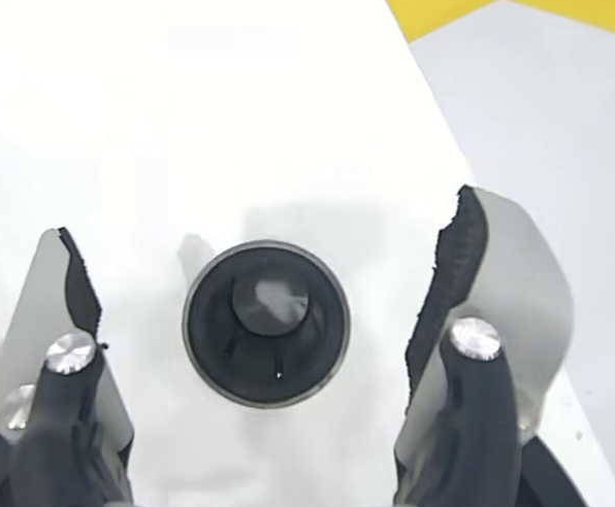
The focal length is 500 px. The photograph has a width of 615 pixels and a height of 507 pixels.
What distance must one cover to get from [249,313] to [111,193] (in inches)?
4.07

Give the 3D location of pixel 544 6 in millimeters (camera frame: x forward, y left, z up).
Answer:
(821, -405, 423)

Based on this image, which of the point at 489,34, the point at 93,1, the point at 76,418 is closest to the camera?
the point at 76,418

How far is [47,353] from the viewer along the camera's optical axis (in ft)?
0.281

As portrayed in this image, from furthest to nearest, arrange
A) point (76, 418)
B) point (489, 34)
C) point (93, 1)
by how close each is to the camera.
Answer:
point (489, 34), point (93, 1), point (76, 418)

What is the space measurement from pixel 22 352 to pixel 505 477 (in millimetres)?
83

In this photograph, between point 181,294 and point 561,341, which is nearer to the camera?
point 561,341

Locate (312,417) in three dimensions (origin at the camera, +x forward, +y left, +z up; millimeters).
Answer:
(221, 0, -73)

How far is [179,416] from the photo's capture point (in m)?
0.220

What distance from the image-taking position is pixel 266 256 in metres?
0.150

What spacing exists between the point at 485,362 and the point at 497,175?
0.808 metres

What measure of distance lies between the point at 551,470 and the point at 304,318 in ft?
0.266

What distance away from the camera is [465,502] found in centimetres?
6.7

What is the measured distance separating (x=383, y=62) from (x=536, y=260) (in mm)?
151

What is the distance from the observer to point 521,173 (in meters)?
0.825

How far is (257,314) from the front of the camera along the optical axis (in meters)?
0.154

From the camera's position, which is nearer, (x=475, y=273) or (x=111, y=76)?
(x=475, y=273)

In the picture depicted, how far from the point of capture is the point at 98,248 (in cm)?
21.6

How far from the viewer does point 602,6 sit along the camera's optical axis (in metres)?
0.822

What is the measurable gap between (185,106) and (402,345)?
0.144 metres

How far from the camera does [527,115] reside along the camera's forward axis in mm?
824

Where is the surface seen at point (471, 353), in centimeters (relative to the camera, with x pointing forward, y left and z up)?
(8.4, -2.7, -1.7)
